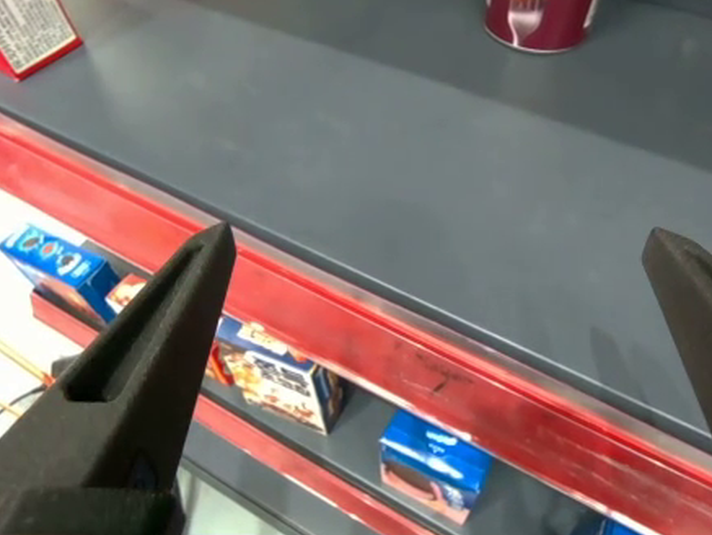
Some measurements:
Where along the depth axis is the spot at (x=668, y=512), counting from the camera (millimetres)? Reply in plain English. From the viewpoint of this photo, the spot at (x=668, y=512) is 206 millimeters away.
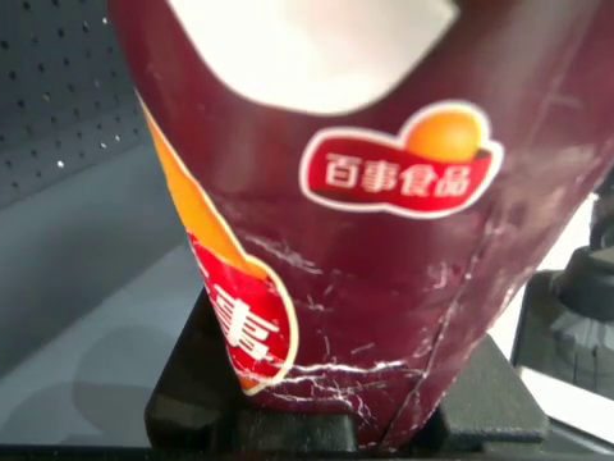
Where along the depth axis is the scuffed wall at pixel (x=5, y=115), counting from the camera (millimetres)? Reply in plain English. From the viewpoint of this photo, the scuffed wall at pixel (x=5, y=115) is 338 millimeters away.
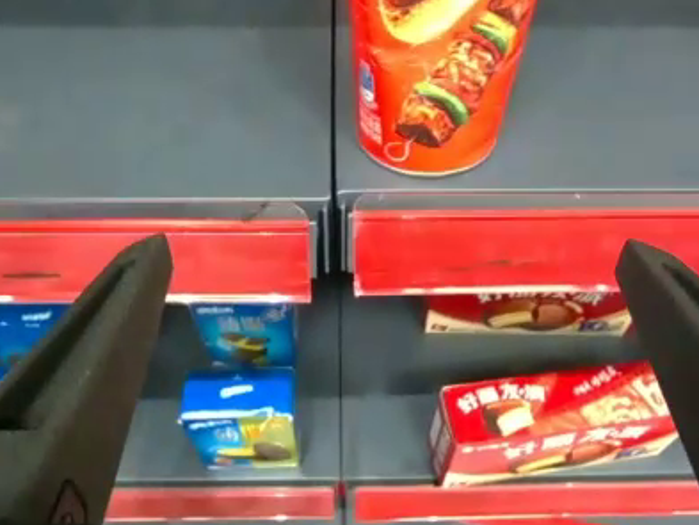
Where along the depth axis is the spot at (x=484, y=132), counting from the camera (millimetres)? Reply in plain English. From the viewpoint of this photo, the spot at (x=484, y=132) is 248 millimeters away.
